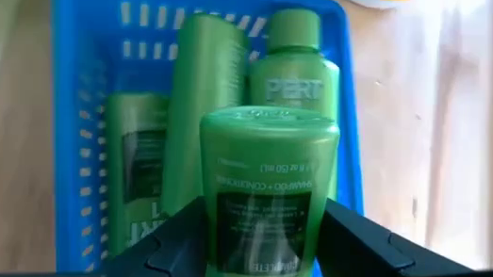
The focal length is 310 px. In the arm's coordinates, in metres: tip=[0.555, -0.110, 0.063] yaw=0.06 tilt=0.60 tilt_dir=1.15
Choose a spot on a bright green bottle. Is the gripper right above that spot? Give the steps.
Bright green bottle: at (270, 144)
Spot straight below the gripper: (264, 205)
Offset right in the picture ≈ -0.013 m
Offset up in the picture ≈ 0.014 m
Picture right, in the arm's axes = (cos(yaw), sin(yaw)) = (cos(0.06), sin(0.06)) = (0.998, 0.060)
Picture up, in the arm's axes = (-sin(yaw), cos(yaw)) = (-0.060, 0.998)
Move = offset right × picture right + offset up × picture up = -0.013 × (0.998, 0.060) + 0.014 × (-0.060, 0.998) = (-0.014, 0.013) m
Goal = tip + move = (0.555, -0.110) + (-0.014, 0.013) = (0.541, -0.097) m
Length of the move = √((-0.014)² + 0.013²) = 0.019 m
Lined up (within 0.02 m)? 0.019 < 0.02, so yes
